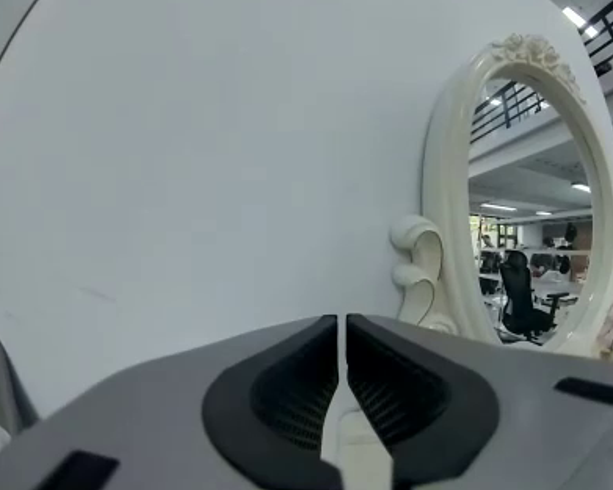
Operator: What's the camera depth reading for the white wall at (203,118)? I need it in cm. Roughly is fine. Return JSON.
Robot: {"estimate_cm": 30}
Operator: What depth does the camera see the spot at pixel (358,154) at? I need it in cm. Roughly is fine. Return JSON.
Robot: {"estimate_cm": 31}
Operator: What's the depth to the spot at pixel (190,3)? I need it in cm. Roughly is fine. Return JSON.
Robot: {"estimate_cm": 28}
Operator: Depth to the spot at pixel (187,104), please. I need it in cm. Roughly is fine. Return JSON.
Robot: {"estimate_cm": 30}
